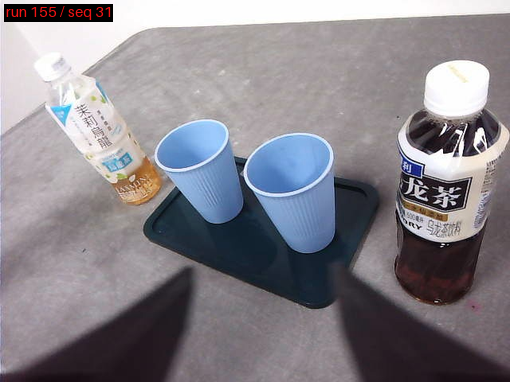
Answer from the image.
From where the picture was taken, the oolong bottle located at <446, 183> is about twenty-one centimetres away.
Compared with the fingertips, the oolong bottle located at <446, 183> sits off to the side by eleven centimetres to the right.
